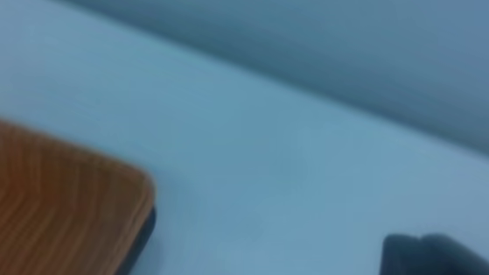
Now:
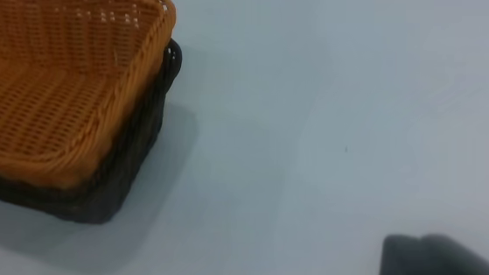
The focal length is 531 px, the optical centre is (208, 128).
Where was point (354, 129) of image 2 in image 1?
[275, 269]
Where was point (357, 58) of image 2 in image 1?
[285, 199]
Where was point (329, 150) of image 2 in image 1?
out of view
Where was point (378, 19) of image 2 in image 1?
[307, 162]
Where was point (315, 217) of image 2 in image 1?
out of view
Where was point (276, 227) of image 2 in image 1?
out of view
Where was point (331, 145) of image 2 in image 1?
out of view
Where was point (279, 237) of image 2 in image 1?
out of view
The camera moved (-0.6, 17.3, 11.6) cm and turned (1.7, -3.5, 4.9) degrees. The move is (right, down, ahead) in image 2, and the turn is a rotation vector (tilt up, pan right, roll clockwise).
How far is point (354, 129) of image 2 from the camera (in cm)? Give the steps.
Match in image 1: (275, 269)
Lens distortion: small
With the camera's turn undone = (275, 269) rotated by (-1.7, 3.5, -4.9) degrees = (322, 280)
Parallax in y = 280 - 129 = 151 px
Pixels from centre = 280 - 128 = 152 px
Depth = (focal length * move down - pixels from centre * move ahead) / parallax = (531 * 17.3 - 152 * 11.6) / 151 = (9186.3 - 1763.2) / 151 = 7423.1 / 151 = 49.2 cm
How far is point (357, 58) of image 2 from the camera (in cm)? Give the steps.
Match in image 1: (285, 199)
Lens distortion: small
With the camera's turn undone = (285, 199) rotated by (-1.7, 3.5, -4.9) degrees = (325, 208)
Parallax in y = 208 - 58 = 150 px
Pixels from centre = 208 - 128 = 80 px
Depth = (focal length * move down - pixels from centre * move ahead) / parallax = (531 * 17.3 - 80 * 11.6) / 150 = (9186.3 - 928) / 150 = 8258.3 / 150 = 55.1 cm
